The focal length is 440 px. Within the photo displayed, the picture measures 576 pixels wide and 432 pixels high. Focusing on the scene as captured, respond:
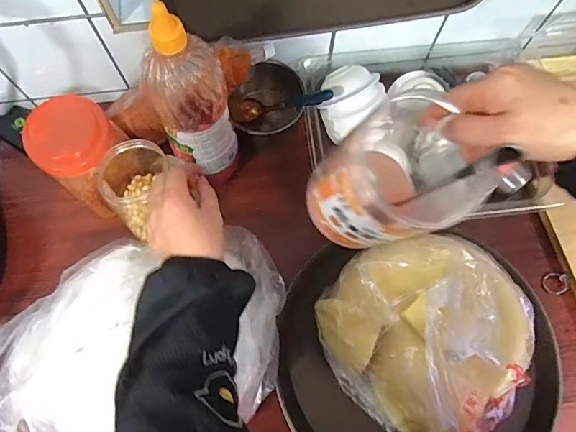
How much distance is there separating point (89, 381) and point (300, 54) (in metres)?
0.512

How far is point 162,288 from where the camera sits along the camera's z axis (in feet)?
1.245

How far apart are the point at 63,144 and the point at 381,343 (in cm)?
42.9

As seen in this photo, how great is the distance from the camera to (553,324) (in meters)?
0.597

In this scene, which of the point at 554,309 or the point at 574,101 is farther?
the point at 554,309

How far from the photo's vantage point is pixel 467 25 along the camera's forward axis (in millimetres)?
645

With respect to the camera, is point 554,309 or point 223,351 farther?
point 554,309

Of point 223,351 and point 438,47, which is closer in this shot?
point 223,351

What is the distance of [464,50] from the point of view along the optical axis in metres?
0.679

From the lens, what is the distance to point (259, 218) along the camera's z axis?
2.217 feet

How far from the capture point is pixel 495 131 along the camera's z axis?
0.970ft

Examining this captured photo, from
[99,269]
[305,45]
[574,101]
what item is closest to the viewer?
[574,101]

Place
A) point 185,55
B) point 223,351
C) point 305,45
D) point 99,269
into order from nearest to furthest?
point 223,351 → point 185,55 → point 99,269 → point 305,45

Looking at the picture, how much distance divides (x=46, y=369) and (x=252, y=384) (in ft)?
0.748

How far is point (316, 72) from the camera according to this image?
659 millimetres

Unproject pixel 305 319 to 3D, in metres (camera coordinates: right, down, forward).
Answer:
(0.023, 0.133, 0.568)

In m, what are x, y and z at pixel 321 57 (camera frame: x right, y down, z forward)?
(0.048, -0.232, 0.649)

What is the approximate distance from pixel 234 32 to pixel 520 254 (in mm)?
495

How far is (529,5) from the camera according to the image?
0.625m

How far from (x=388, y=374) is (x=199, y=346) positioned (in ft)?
0.808

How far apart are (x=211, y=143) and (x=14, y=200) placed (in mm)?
345

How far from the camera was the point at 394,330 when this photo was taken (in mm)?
505

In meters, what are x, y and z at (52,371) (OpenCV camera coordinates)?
(-0.262, 0.172, 0.483)
